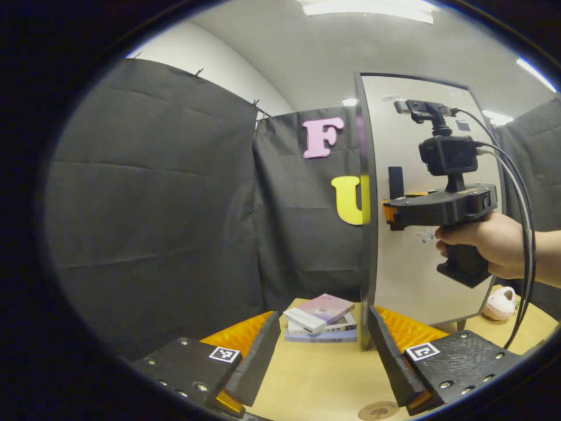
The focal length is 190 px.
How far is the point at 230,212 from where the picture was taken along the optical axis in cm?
101.7

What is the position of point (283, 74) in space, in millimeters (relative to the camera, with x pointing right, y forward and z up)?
(-87, 1861, 2035)

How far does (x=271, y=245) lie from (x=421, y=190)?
2.981 feet

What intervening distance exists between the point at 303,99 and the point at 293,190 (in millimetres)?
2296

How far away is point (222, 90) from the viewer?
3.123 ft

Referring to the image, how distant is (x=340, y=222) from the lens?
0.989m

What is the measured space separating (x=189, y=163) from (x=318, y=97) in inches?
97.97

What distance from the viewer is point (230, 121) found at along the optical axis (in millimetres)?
1042

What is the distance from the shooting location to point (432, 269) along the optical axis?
0.317 meters

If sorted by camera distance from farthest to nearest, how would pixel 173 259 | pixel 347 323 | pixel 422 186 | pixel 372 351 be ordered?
1. pixel 173 259
2. pixel 347 323
3. pixel 372 351
4. pixel 422 186

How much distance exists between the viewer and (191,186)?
82.6 centimetres

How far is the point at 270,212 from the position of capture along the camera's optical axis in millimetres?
1122

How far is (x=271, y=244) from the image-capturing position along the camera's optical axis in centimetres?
110.6

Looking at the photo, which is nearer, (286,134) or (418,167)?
(418,167)

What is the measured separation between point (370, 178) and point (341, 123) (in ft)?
2.978

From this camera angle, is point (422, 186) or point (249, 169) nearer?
point (422, 186)

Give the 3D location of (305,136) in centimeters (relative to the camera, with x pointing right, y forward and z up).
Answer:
(14.6, 115.7, 56.4)

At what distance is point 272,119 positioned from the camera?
125.1 cm

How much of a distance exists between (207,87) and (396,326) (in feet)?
4.321

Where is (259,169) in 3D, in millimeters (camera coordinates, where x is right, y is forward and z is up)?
(-138, 1173, 298)

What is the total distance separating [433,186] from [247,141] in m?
1.134

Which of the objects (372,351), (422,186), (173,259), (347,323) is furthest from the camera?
(173,259)
